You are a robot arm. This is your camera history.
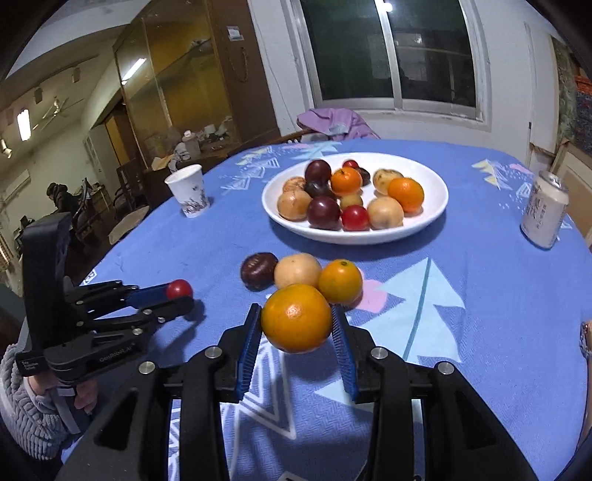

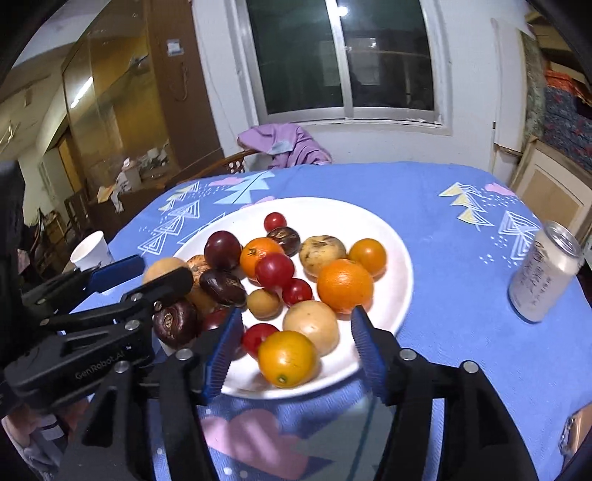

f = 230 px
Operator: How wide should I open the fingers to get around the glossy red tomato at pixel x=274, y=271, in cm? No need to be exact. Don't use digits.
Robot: Three centimetres
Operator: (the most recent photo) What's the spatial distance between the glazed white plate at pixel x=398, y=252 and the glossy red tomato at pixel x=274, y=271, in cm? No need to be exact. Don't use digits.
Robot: Twelve centimetres
